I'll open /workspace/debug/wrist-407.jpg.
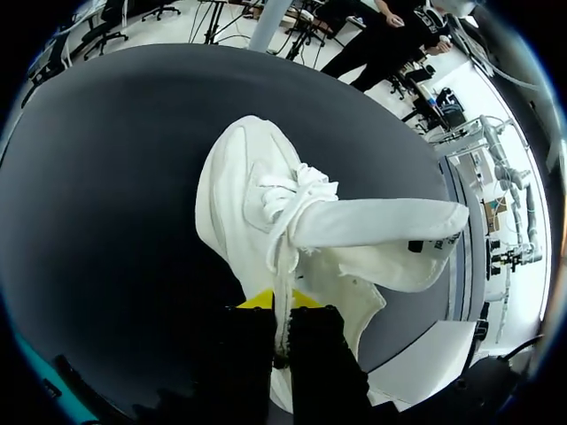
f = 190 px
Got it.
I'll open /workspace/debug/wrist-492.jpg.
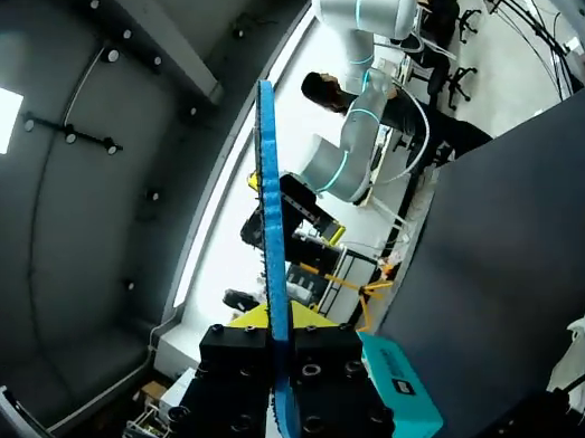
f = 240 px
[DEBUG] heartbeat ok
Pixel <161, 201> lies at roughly 300 cm from the camera.
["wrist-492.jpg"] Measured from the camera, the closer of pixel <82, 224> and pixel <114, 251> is pixel <82, 224>.
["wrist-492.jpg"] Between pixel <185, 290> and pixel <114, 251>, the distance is 119 cm.
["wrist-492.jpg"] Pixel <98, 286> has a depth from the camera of 221 cm.
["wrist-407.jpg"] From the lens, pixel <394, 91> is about 271 cm away.
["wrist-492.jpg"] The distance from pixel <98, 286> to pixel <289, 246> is 254 cm.
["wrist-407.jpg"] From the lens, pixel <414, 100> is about 318 cm away.
